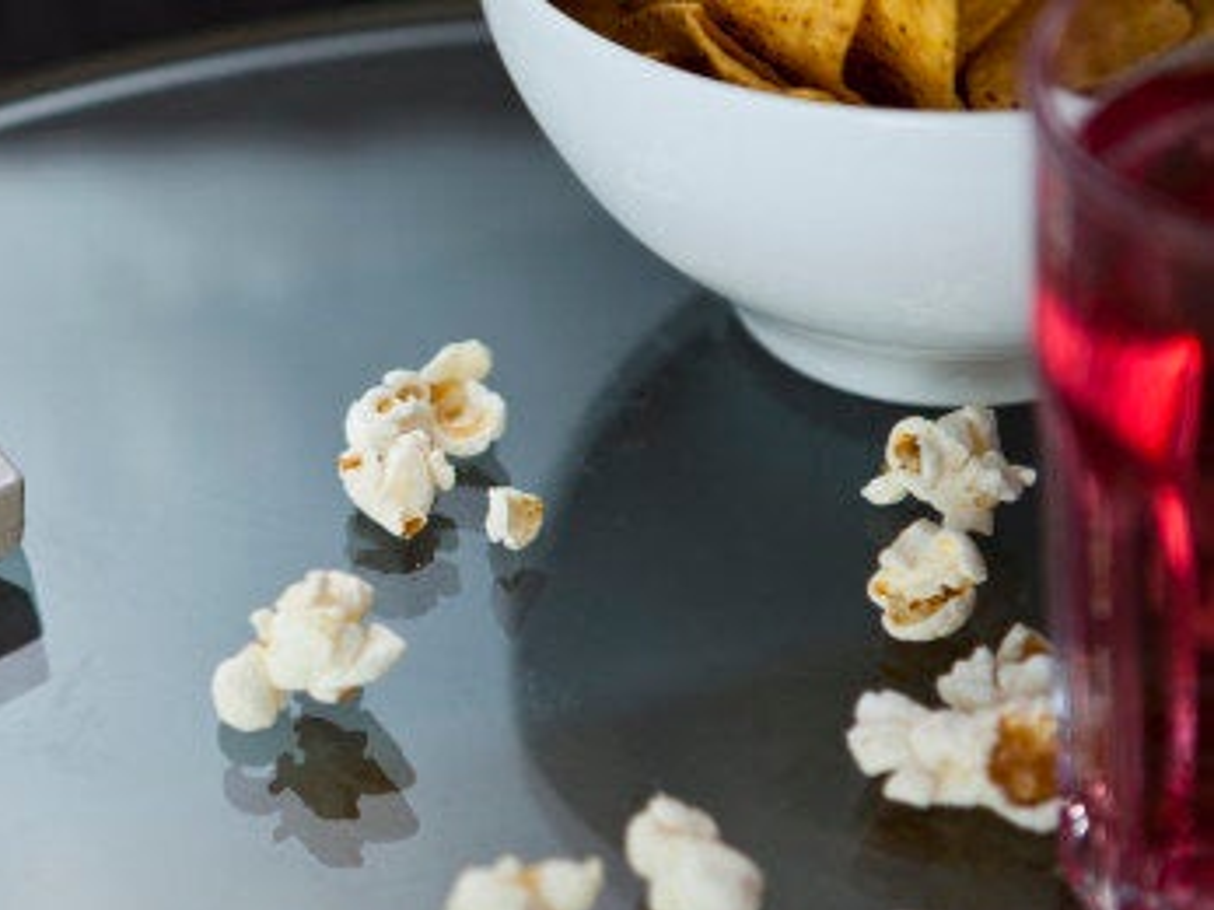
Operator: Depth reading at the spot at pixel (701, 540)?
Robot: Somewhere near 0.776 m.
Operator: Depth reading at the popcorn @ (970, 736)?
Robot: Somewhere near 0.712 m.
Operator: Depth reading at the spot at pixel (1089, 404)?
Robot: Somewhere near 0.660 m.
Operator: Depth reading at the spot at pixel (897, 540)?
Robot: Somewhere near 0.759 m.
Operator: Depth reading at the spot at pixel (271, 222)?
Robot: Somewhere near 0.848 m.
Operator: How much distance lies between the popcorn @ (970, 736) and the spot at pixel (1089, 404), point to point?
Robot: Roughly 0.071 m in a straight line.
